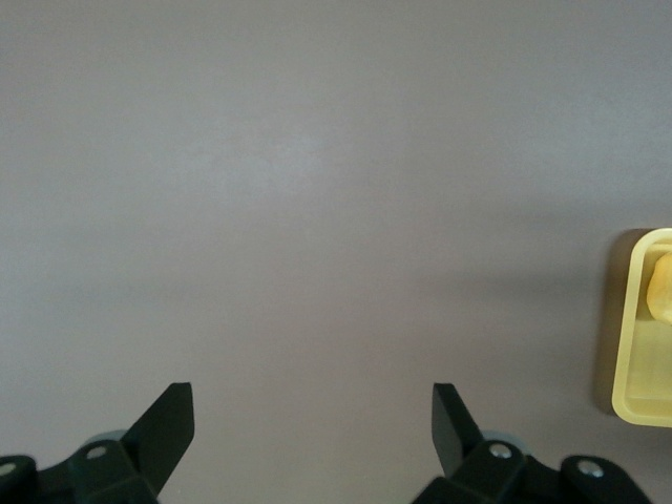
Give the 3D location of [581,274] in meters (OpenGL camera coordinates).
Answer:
(0.317, -0.024, -0.529)

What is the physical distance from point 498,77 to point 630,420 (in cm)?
47.7

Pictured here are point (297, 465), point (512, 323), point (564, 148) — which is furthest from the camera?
point (297, 465)

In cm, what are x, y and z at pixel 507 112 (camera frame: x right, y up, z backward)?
(21.3, 18.1, -51.1)

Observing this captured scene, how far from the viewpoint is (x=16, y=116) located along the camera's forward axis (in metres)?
0.619

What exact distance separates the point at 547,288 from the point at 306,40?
459mm

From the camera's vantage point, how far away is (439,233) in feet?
1.801

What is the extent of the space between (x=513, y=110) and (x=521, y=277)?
216 millimetres

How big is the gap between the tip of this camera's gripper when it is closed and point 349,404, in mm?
476

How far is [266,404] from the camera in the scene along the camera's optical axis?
635mm

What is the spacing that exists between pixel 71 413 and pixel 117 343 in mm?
168

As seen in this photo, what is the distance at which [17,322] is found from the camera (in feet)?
2.248

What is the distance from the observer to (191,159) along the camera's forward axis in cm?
58.7

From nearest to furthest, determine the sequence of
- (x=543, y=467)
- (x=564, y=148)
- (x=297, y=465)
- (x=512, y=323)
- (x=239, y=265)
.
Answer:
(x=543, y=467) < (x=564, y=148) < (x=512, y=323) < (x=239, y=265) < (x=297, y=465)

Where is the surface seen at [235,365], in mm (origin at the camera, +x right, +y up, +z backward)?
(-161, -170, -632)

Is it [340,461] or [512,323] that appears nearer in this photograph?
[512,323]

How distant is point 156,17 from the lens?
56.0cm

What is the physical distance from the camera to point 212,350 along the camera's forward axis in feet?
2.079

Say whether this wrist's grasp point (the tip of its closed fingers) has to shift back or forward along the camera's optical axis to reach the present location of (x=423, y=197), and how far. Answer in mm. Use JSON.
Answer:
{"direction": "forward", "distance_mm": 380}

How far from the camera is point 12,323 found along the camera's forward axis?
0.687m

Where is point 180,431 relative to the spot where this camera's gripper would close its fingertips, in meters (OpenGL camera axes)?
(-0.044, 0.002, 0.025)

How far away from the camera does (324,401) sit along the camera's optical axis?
61.7cm

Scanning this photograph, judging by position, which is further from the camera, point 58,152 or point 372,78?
point 58,152

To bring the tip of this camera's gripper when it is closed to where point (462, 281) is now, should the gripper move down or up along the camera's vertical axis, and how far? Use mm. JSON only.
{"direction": "up", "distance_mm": 28}

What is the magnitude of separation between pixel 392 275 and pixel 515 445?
462 mm

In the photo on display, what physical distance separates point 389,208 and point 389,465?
1.280 ft

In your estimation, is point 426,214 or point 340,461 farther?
point 340,461
